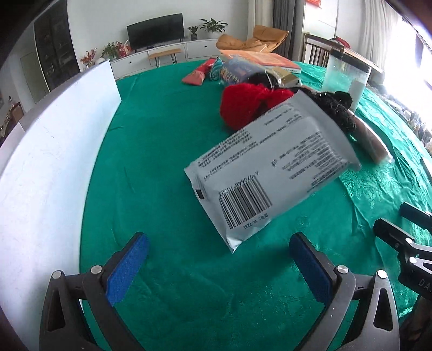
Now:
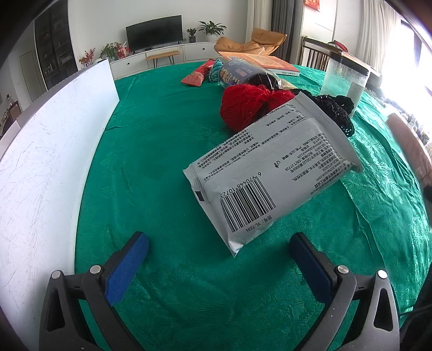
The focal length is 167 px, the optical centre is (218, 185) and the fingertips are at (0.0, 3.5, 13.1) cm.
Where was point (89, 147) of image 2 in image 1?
[93, 148]
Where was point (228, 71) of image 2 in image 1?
[228, 70]
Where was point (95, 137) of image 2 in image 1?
[98, 138]
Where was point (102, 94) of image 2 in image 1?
[104, 94]
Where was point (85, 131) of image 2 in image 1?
[89, 132]
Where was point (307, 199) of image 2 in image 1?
[304, 197]
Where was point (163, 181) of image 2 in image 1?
[164, 180]
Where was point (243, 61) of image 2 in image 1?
[243, 60]
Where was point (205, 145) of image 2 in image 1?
[205, 144]
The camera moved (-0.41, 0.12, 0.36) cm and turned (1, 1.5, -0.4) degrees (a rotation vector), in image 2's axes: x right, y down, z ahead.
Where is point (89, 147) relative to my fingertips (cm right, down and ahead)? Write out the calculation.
Match in image 1: (93, 148)
Lens distortion: too large to triangulate
Estimated depth: about 15.5 cm
Right of the camera: about -15.8 cm
Down from the camera: about -4.6 cm
From the fingertips = (right, down, depth) - fingertips = (-15.8, -4.6, 15.5) - (0.0, 3.5, 13.1) = (-15.8, -8.1, 2.4) cm
Would the fingertips close on that exact spot? no
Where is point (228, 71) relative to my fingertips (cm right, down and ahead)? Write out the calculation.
Match in image 1: (228, 70)
Lens distortion: too large to triangulate
Estimated depth: about 22.3 cm
Right of the camera: about 1.5 cm
Down from the camera: about -18.3 cm
From the fingertips = (right, down, depth) - fingertips = (1.5, -18.3, 22.3) - (0.0, 3.5, 13.1) = (1.5, -21.8, 9.2) cm
Would the fingertips close on that exact spot? no
